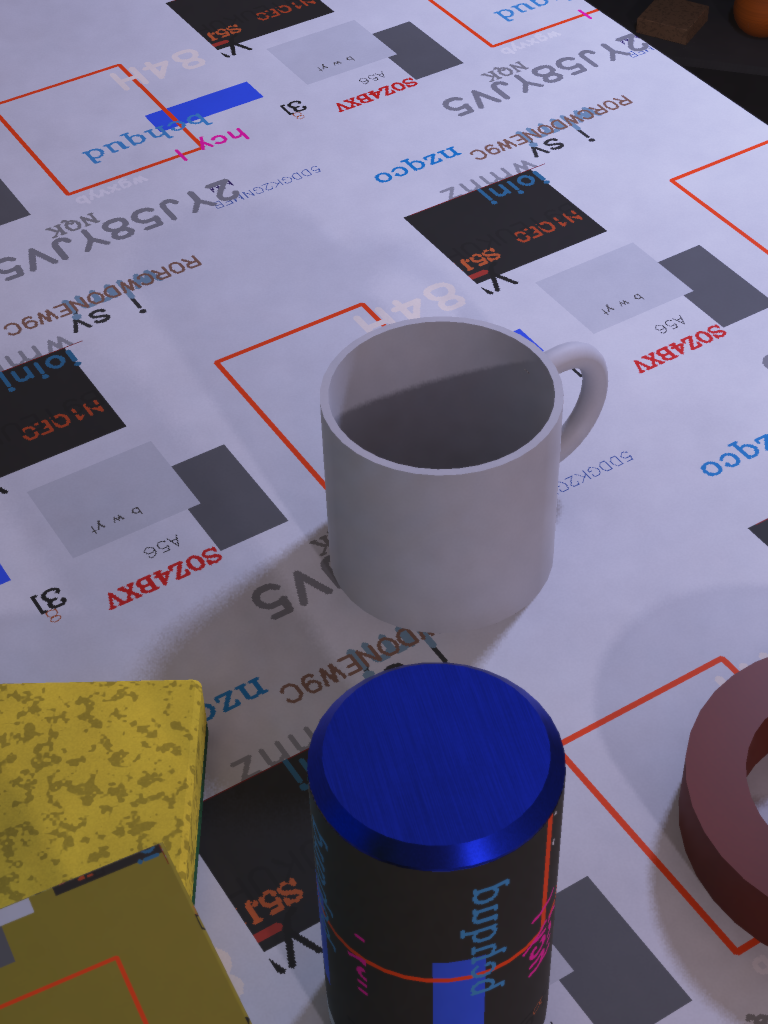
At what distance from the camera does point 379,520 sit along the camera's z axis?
1.998 feet

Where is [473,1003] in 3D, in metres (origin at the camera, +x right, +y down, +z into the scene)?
(0.024, 0.132, 0.474)

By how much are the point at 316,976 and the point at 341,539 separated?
0.534ft

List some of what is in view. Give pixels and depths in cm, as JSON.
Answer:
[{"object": "mug", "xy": [448, 418], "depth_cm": 67.6}]

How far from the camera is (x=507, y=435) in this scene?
0.670m

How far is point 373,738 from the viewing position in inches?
17.81

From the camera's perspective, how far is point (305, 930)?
0.553 metres

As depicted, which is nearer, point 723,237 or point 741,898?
point 741,898

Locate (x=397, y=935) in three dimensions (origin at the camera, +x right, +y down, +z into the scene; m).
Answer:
(0.003, 0.108, 0.452)

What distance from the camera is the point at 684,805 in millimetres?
567

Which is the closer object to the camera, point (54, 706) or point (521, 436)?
point (54, 706)

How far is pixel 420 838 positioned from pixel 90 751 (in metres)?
0.175

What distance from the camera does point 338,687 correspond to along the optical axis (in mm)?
623

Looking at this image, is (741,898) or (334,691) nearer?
(741,898)

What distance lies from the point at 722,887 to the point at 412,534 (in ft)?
0.511

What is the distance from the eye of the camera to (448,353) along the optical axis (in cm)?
65.4

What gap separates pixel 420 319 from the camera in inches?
25.39

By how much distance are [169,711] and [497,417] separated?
0.174 metres
